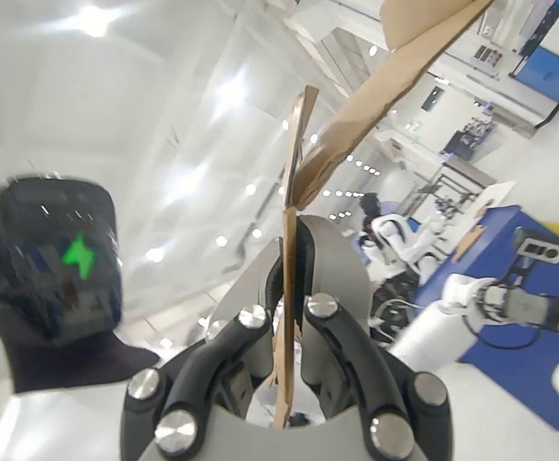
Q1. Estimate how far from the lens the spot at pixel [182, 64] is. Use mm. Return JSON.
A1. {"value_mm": 3458}

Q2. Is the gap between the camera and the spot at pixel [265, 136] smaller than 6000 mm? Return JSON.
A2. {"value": true}

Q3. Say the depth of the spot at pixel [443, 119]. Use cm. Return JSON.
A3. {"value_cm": 625.9}

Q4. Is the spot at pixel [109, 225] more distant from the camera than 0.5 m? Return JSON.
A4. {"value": false}

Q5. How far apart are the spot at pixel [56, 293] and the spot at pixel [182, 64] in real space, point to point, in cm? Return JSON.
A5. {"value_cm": 383.2}

